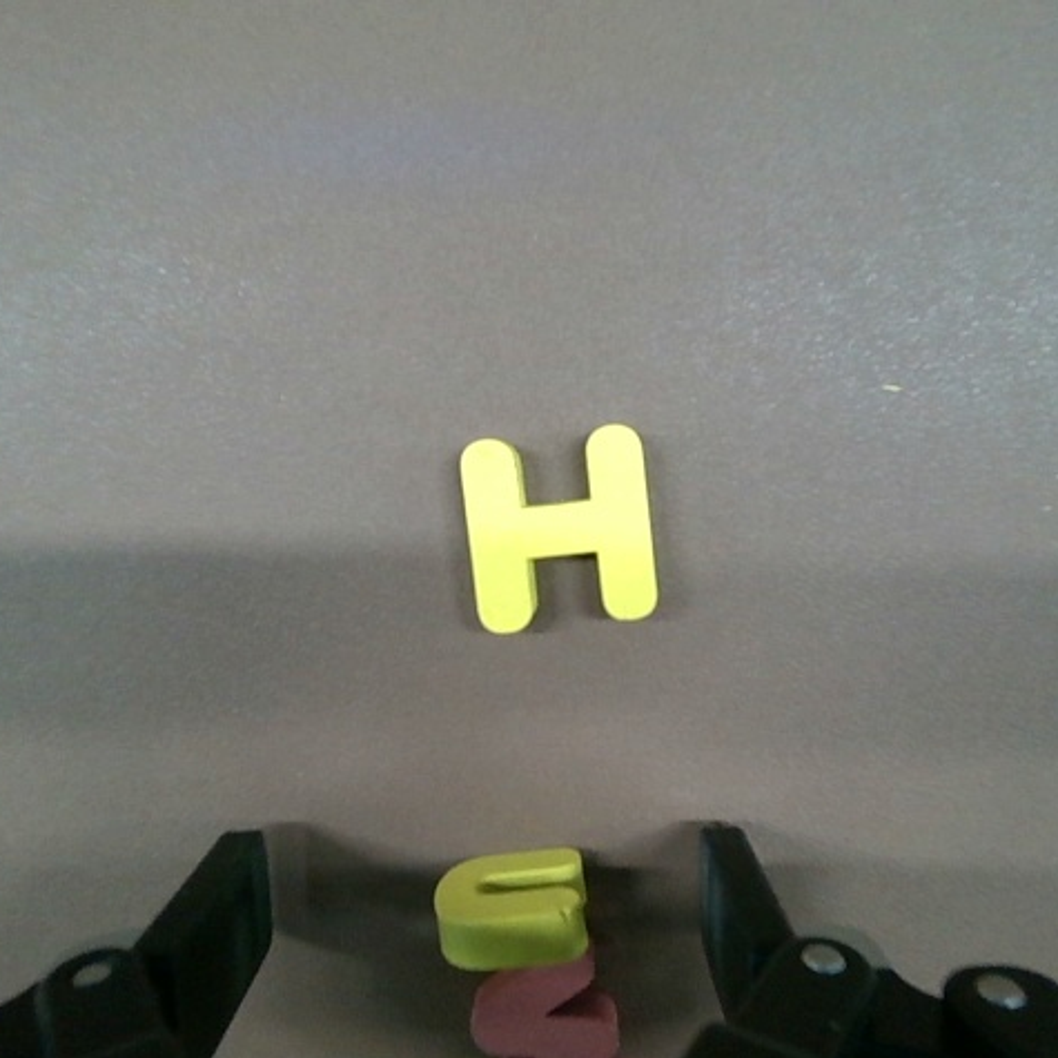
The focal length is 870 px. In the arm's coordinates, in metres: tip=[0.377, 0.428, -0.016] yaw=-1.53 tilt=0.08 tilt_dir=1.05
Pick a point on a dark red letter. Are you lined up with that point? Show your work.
Dark red letter: pixel (551, 1016)
Spot straight below the gripper: (484, 851)
Gap right in the picture ≈ 0.013 m
Gap up in the picture ≈ -0.021 m
Picture right, in the arm's axes = (cos(yaw), sin(yaw)) = (cos(-1.53), sin(-1.53)) = (0.041, -0.999)
Picture up, in the arm's axes = (-sin(yaw), cos(yaw)) = (0.999, 0.041)
Move = gap right * picture right + gap up * picture up = 0.013 * (0.041, -0.999) + (-0.021) * (0.999, 0.041) = (-0.020, -0.014) m
Goal = tip + move = (0.377, 0.428) + (-0.020, -0.014) = (0.357, 0.414) m
Distance to move = sqrt((-0.020)^2 + (-0.014)^2) = 0.024 m
Lined up (within 0.02 m)? 0.024 >= 0.02, so no
